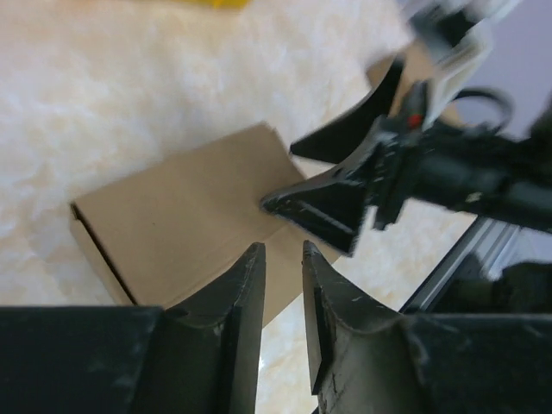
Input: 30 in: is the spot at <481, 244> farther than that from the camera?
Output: no
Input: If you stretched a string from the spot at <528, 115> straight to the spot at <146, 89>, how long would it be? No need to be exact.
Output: 64 cm
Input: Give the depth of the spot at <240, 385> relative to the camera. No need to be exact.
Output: 7 cm
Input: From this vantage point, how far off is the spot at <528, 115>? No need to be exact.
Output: 60 cm
